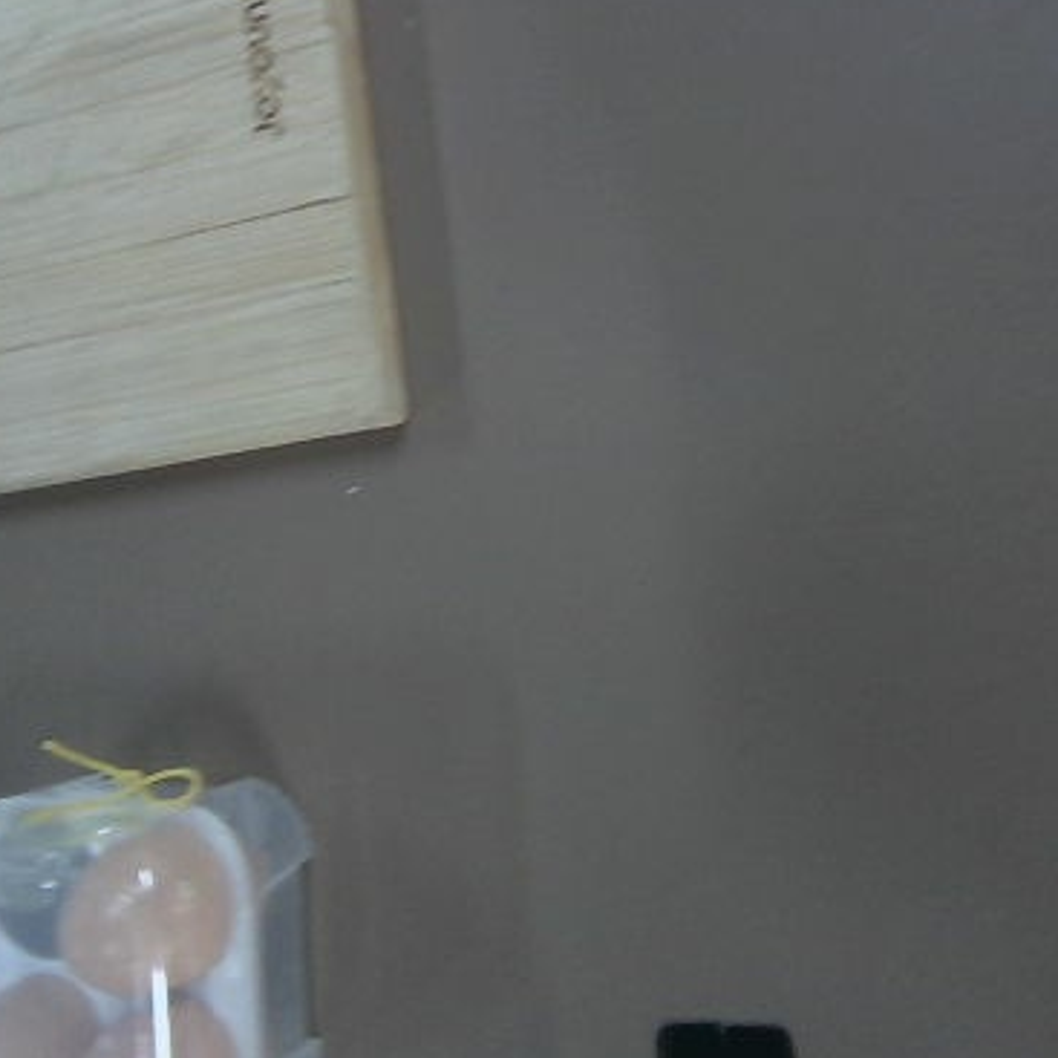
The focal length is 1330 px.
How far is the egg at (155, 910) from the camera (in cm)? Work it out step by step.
Actual size: about 4.5 cm
Edges: (64, 957), (229, 874)
Size in the image = sqrt((229 - 64)^2 + (957 - 874)^2) = 185 px
Distance from the camera = focal length * actual size / size in the image = 1330 * 4.5 / 185 = 32.4 cm
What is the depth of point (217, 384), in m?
0.38
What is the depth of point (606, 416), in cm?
35.8
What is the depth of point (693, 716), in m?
0.35
